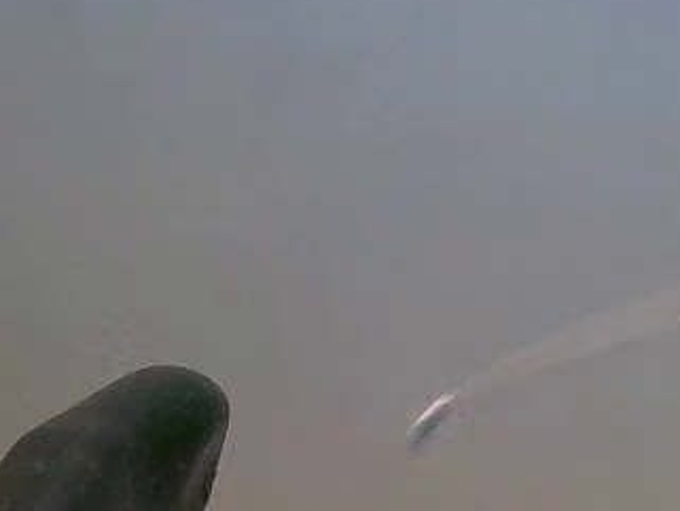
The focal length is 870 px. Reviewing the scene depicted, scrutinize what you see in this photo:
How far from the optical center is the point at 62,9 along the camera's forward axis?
29.0 centimetres

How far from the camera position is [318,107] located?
295 mm

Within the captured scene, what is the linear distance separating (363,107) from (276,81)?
3.0 cm

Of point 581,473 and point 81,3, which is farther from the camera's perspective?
point 581,473

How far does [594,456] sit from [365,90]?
16.7cm

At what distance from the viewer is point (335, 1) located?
0.931 feet

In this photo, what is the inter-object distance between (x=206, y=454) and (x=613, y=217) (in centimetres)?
23.4

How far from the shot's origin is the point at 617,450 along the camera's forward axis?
0.329 metres

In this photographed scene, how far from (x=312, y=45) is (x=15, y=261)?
13.2 centimetres

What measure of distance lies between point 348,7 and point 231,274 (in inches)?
3.96

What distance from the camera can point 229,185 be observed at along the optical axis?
12.05 inches

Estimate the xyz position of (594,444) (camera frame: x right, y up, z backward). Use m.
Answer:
(0.100, -0.074, -0.329)

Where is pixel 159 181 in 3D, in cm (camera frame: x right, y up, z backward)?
(-6.1, 2.5, -30.7)

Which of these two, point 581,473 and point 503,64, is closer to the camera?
point 503,64

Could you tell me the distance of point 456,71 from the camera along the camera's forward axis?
0.288 metres

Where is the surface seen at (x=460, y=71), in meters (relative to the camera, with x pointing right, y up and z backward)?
(0.040, 0.060, -0.288)

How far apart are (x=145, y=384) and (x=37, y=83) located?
9.13 inches

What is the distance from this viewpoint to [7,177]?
311 millimetres

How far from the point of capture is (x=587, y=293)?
0.309 metres

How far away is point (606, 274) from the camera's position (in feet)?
1.005
